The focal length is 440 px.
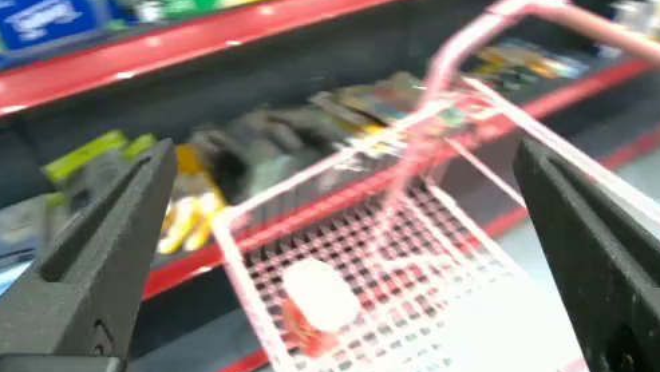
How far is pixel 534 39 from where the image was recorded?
3.932 feet

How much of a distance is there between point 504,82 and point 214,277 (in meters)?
0.868

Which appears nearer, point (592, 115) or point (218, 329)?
point (218, 329)

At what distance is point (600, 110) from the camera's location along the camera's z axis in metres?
1.608

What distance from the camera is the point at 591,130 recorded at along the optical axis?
61.03 inches

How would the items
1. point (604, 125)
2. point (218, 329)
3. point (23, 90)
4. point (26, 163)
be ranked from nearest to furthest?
point (23, 90)
point (26, 163)
point (218, 329)
point (604, 125)

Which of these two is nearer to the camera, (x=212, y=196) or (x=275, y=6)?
(x=275, y=6)

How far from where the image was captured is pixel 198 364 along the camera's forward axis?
1.044m

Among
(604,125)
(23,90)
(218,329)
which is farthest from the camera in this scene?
(604,125)

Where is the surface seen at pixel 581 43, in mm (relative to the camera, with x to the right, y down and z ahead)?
(672, -383, 1184)

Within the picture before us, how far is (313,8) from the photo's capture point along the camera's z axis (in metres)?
0.564

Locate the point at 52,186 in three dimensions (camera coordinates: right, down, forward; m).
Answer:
(-0.554, 0.002, 0.835)

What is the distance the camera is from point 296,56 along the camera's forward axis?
934 millimetres

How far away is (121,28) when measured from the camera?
472 millimetres

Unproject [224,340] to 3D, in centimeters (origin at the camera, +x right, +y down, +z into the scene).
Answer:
(-26.6, 38.5, 108.1)

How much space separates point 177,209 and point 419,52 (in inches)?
28.72

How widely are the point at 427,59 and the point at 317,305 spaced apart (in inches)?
32.70

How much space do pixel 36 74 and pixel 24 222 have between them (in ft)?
1.574

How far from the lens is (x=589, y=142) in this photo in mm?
1516

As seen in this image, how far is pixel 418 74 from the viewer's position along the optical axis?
1.107 m

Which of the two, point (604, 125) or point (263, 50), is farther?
point (604, 125)

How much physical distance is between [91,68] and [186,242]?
388 mm

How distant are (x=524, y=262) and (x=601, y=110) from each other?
70.2 centimetres
